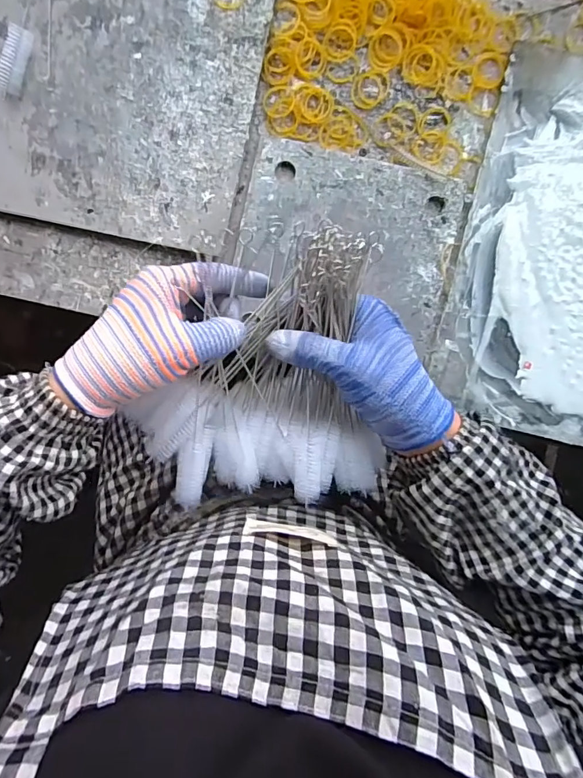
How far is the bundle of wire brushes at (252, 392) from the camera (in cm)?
35.1
